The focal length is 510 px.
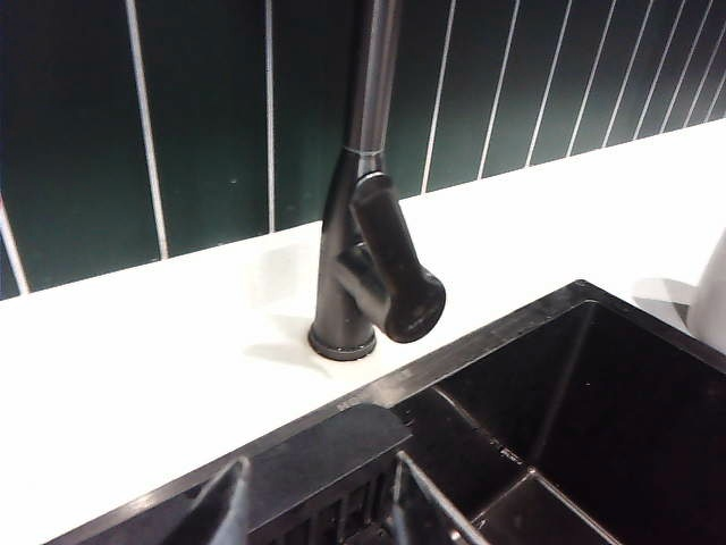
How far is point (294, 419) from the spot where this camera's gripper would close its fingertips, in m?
0.22

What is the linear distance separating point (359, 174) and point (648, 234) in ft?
1.41

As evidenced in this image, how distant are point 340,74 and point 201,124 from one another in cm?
10.3

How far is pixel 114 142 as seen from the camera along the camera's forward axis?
0.28 m

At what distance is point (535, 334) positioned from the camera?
0.40m

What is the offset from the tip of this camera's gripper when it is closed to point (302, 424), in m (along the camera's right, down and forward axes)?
(-0.031, 0.049, 0.202)

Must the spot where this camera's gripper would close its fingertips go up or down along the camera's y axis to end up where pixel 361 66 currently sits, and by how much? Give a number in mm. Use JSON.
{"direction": "up", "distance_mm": 143}

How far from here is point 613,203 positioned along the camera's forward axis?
0.64m

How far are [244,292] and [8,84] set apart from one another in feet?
0.60

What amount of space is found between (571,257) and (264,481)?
38.0 centimetres

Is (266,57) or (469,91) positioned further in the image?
(469,91)

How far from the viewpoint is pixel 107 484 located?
257 millimetres

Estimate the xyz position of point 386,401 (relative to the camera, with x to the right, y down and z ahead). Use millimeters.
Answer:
(8, 78, 317)

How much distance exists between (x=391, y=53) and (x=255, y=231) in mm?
163

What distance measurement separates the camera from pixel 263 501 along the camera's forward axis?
9.88 inches

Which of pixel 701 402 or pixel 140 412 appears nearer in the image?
pixel 140 412

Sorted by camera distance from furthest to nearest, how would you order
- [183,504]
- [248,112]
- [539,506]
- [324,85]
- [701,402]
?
[539,506] > [701,402] > [324,85] > [248,112] > [183,504]

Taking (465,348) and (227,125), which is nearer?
(227,125)

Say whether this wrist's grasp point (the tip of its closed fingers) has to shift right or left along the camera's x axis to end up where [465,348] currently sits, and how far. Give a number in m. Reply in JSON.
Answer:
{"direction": "right", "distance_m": 0.076}

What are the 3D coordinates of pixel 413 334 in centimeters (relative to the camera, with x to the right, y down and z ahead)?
(2.3, 3.4, 28.6)

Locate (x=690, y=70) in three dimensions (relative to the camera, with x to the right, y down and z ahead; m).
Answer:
(0.424, -0.271, 0.690)

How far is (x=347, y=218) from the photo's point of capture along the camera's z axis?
30.0cm

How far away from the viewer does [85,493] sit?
251 millimetres

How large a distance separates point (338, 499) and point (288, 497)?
0.105 ft

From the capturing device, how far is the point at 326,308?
0.34 meters

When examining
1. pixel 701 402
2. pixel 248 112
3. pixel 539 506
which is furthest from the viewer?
pixel 539 506

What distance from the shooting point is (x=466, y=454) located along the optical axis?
1.369 feet
